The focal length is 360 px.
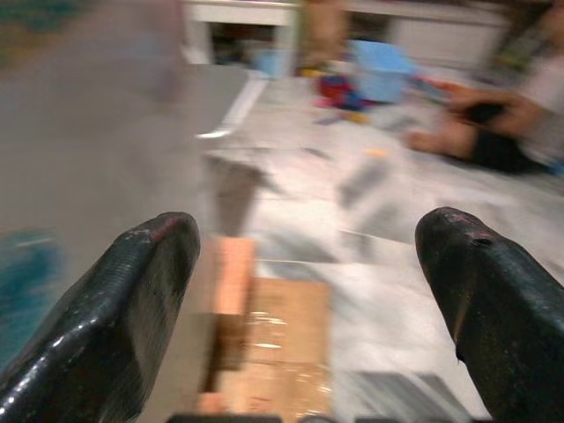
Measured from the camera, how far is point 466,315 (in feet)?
0.259

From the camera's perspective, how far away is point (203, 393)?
721mm

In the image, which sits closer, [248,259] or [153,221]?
[153,221]

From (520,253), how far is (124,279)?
0.250ft

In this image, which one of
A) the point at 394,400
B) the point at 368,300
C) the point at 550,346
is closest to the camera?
the point at 550,346

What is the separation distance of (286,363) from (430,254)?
85.1 centimetres

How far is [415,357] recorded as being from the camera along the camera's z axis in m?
0.888

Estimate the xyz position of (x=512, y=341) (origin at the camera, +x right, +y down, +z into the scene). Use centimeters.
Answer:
(4.1, 2.3, 6.4)

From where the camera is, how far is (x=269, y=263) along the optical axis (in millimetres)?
1072

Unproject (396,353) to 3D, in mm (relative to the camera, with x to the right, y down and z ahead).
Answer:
(277, 354, 892)

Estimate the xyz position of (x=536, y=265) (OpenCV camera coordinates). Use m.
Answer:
(0.048, 0.010, 0.068)

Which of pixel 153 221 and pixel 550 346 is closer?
pixel 550 346

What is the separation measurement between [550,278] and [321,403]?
2.798 feet

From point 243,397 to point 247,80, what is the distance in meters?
0.823

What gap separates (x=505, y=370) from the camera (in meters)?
0.066

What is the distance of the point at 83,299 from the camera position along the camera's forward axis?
0.060 m

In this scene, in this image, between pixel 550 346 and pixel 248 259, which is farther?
pixel 248 259

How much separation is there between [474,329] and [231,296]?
75.4 cm

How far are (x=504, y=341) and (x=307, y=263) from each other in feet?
3.343

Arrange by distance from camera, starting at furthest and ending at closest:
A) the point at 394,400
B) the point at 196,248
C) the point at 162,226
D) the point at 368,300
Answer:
the point at 368,300 > the point at 394,400 > the point at 196,248 > the point at 162,226

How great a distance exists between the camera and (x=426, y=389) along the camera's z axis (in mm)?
837

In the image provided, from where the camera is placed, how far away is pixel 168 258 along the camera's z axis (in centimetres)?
8.1

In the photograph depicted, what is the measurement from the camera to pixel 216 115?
2.927 feet
